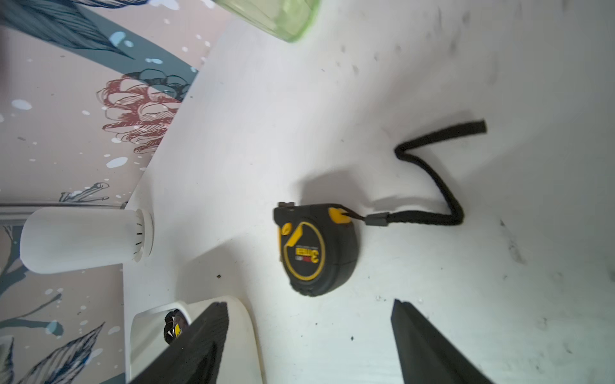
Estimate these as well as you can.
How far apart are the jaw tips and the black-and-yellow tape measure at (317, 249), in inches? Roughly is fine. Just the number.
2
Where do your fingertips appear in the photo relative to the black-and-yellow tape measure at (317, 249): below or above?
below
